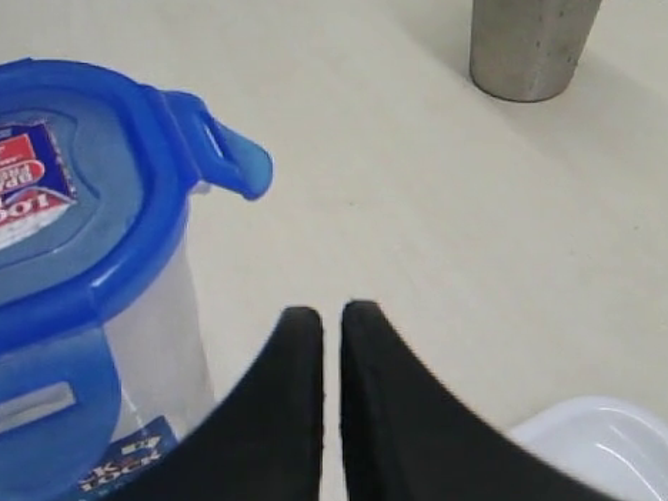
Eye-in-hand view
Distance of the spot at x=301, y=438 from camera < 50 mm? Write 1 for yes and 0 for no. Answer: 0
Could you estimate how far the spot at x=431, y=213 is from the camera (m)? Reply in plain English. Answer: The spot at x=431, y=213 appears at a camera distance of 0.371 m.
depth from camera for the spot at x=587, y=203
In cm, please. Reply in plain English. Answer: The distance from the camera to the spot at x=587, y=203 is 37.8 cm.
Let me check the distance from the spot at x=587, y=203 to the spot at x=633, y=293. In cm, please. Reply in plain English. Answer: The spot at x=587, y=203 and the spot at x=633, y=293 sit about 5.5 cm from each other.
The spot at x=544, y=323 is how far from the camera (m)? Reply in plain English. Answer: The distance from the camera to the spot at x=544, y=323 is 0.333 m.
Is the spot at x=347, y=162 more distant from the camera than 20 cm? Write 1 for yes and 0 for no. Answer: 1
